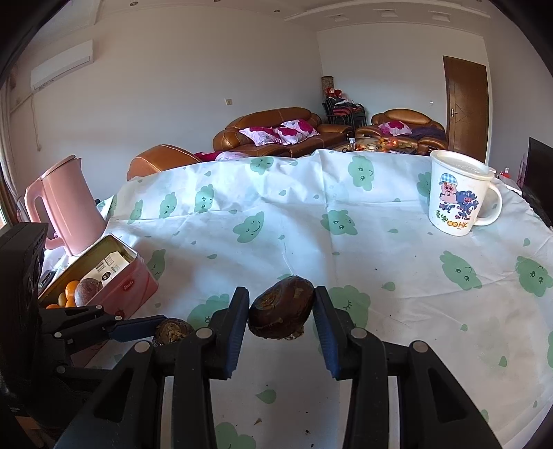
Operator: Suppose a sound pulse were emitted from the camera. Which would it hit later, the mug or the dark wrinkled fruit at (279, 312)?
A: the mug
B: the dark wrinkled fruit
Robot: A
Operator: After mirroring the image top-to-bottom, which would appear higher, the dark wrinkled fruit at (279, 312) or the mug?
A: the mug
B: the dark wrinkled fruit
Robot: B
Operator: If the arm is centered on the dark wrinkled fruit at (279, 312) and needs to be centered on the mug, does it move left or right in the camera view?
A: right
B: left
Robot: A
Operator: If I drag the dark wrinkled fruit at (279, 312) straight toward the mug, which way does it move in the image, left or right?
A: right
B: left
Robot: A
